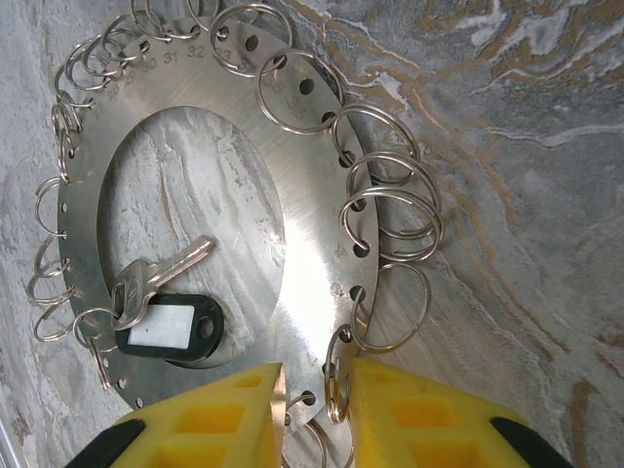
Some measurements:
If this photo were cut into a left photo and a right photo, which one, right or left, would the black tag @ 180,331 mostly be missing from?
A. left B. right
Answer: B.
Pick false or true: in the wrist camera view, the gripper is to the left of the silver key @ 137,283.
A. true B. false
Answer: B.
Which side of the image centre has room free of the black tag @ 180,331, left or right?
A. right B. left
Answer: A.
